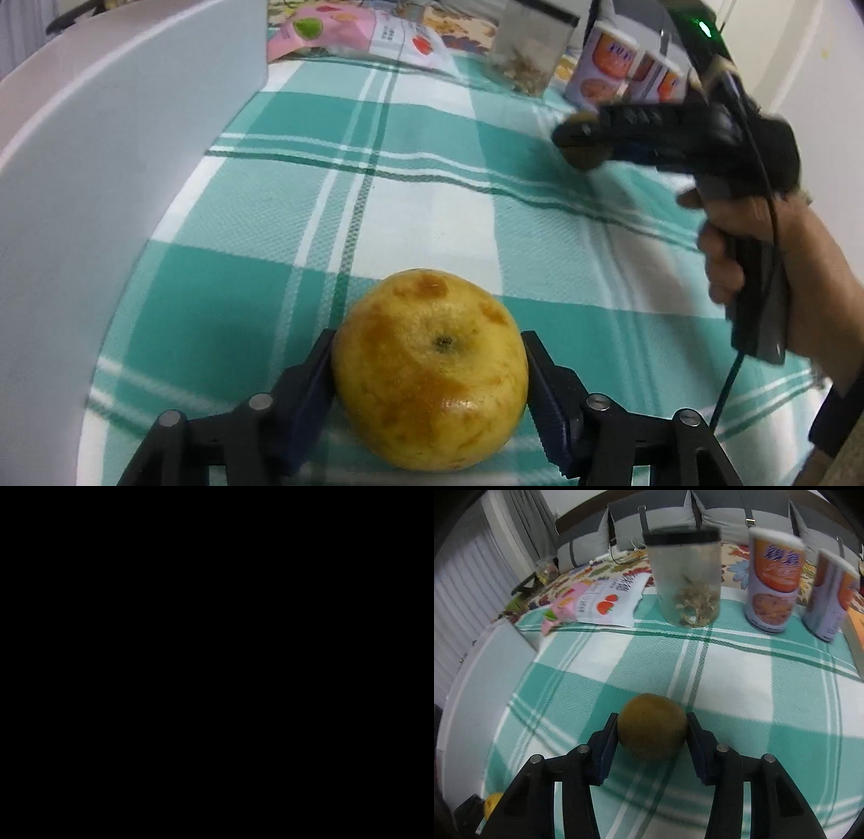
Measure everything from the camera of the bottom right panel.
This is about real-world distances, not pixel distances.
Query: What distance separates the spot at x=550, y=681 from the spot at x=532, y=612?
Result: Approximately 43.3 centimetres
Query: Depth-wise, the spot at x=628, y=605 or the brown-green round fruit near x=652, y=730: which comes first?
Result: The brown-green round fruit near x=652, y=730
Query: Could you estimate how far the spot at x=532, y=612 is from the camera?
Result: Approximately 45.1 centimetres
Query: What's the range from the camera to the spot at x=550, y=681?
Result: Approximately 21.2 centimetres
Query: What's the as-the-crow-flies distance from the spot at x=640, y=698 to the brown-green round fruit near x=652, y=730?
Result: Approximately 2.3 centimetres
